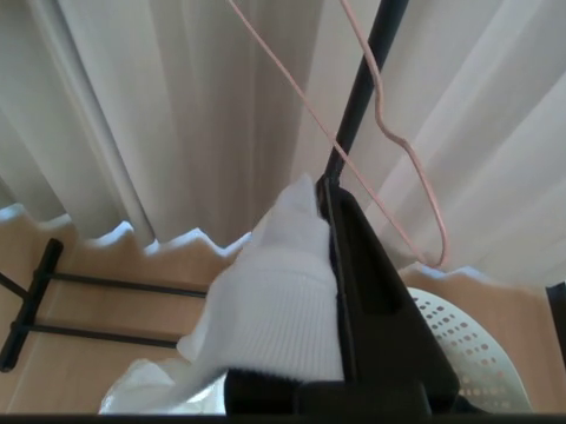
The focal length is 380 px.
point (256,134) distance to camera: 879 mm
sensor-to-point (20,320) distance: 1137 mm
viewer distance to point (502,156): 787 mm
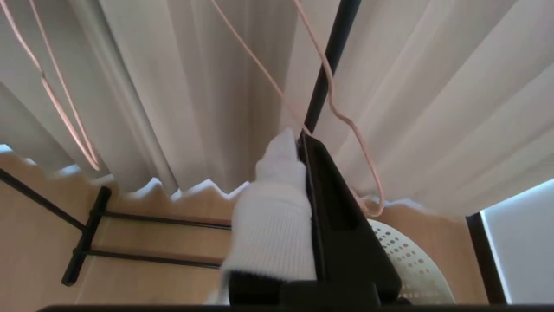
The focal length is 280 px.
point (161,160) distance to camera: 1065 mm
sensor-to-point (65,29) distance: 656 mm
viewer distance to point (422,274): 995 mm
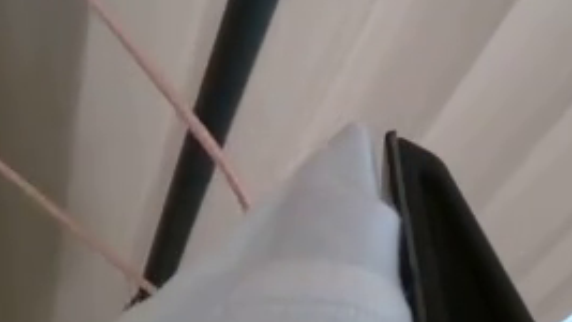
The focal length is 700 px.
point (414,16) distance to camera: 682 mm
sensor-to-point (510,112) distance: 819 mm
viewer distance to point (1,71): 669 mm
